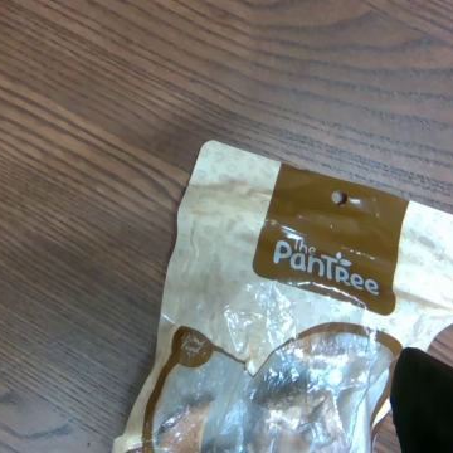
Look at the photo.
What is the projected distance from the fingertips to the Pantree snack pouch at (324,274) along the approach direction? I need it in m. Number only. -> 0.10
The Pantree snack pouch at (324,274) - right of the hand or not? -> Yes.
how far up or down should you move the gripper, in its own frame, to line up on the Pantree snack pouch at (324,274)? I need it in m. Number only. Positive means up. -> -0.04
